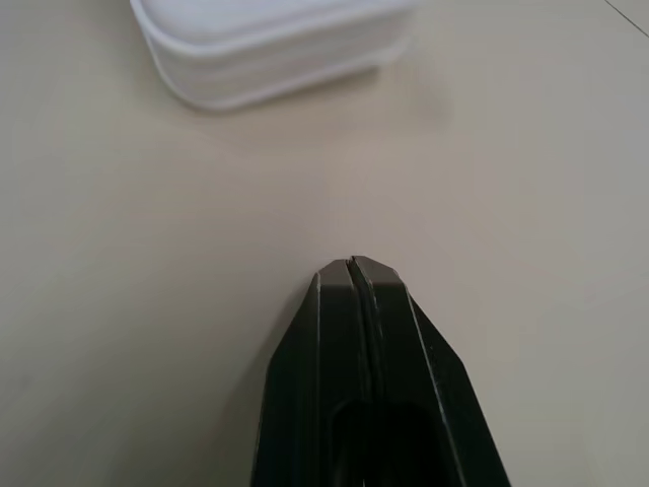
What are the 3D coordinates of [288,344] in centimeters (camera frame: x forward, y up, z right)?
(6.8, -1.7, -0.5)

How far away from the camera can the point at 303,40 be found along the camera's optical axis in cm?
9.2

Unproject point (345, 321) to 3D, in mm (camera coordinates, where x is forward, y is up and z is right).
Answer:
(66, -13, 4)

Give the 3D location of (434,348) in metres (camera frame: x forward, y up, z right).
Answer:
(0.064, -0.017, 0.019)

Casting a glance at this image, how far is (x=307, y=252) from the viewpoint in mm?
99

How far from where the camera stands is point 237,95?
103 millimetres

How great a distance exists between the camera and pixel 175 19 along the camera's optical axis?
85mm

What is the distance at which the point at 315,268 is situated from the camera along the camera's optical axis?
9.7 cm

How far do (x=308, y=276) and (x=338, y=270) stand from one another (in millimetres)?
15

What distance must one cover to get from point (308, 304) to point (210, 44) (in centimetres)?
5.9

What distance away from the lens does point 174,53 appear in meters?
0.085

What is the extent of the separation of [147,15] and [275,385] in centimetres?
7.9

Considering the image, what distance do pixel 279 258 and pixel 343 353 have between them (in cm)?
4.0

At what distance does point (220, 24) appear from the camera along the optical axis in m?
0.085

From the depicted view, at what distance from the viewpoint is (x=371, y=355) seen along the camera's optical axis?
0.061 metres

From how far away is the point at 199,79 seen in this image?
0.308ft
